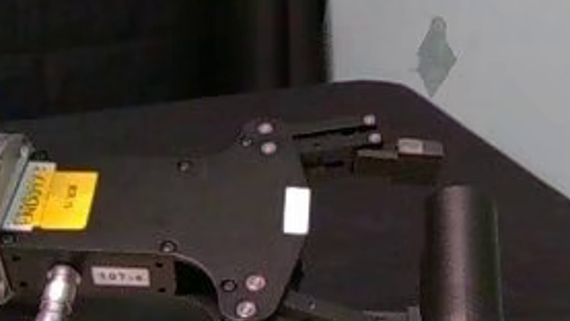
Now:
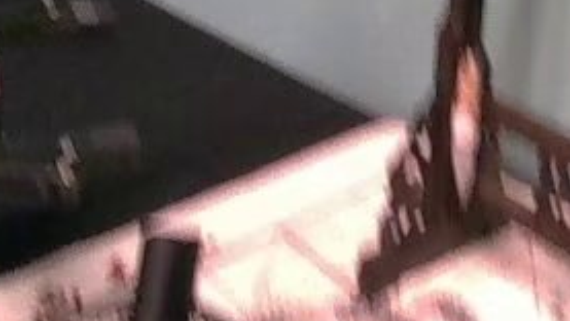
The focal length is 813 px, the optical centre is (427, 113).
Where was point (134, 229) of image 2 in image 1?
out of view
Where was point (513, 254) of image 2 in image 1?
out of view
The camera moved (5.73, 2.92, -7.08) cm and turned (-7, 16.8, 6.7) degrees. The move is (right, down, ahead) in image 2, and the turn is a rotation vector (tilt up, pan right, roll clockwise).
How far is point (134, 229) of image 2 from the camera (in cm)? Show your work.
In image 1: out of view, so can't triangulate
Estimated depth ~ 45.0 cm
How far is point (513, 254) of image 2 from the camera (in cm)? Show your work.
In image 1: out of view, so can't triangulate
Estimated depth ~ 44.3 cm
